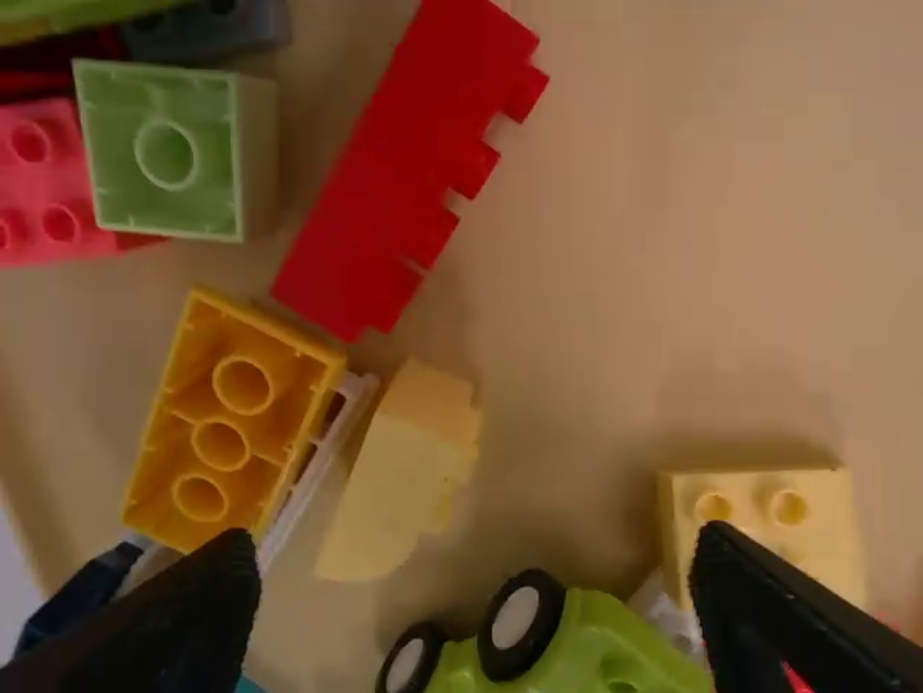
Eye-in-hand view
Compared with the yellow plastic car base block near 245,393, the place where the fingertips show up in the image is lower.
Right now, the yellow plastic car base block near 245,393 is 6.2 cm from the gripper tips.
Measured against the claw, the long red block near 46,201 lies left.
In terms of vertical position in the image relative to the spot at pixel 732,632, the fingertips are further up.
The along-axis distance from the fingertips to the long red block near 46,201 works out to 5.3 cm.
